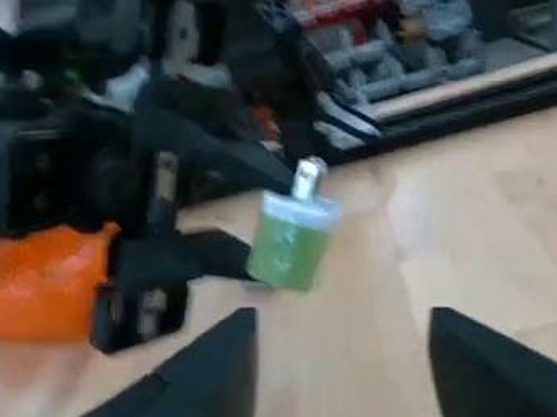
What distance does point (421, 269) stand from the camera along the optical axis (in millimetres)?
358

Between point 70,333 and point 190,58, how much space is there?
0.268 m

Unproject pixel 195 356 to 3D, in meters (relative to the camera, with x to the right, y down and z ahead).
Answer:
(-0.013, 0.023, 0.079)

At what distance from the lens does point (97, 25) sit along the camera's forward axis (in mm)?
247

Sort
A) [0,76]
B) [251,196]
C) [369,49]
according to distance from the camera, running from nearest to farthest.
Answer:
[0,76] → [251,196] → [369,49]

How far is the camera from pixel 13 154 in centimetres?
21.5

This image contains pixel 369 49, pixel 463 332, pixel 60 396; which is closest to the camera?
pixel 463 332

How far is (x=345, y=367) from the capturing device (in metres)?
0.295

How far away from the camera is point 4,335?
45.0cm

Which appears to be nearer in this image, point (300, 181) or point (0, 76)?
point (300, 181)

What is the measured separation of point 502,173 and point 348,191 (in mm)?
139

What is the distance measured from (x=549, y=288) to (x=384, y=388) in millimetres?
118

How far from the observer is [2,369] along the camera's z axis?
1.336 ft

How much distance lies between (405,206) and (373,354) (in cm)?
17.9

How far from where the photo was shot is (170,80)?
0.750 feet

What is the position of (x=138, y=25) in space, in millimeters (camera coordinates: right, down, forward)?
(-61, -80, 235)

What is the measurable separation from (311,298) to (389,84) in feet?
5.764

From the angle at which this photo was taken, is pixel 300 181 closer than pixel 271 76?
Yes

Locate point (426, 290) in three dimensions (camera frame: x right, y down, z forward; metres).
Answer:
(0.096, 0.053, 0.336)

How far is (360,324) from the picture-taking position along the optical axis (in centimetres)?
32.7

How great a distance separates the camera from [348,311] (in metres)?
0.342

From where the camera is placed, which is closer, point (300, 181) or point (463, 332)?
point (463, 332)

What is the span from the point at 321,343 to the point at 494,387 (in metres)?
0.252
